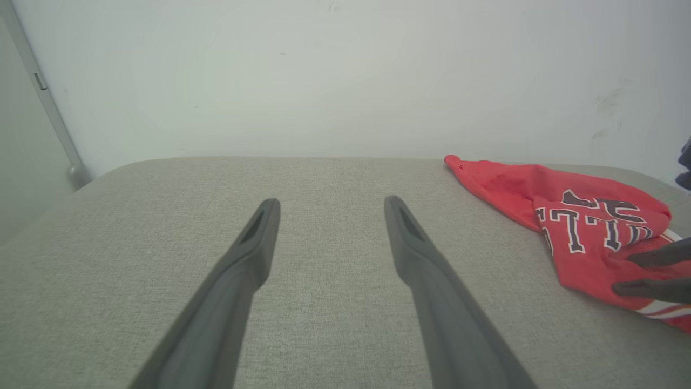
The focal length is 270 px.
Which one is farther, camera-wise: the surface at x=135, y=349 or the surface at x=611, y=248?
the surface at x=611, y=248
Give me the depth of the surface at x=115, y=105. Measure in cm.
59cm
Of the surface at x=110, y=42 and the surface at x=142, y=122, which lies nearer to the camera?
the surface at x=110, y=42
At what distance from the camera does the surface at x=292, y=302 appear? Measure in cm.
22cm
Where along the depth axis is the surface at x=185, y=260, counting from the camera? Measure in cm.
25cm
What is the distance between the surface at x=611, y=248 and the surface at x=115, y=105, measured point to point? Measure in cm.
89cm
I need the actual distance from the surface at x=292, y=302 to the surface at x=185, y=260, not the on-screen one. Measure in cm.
12cm
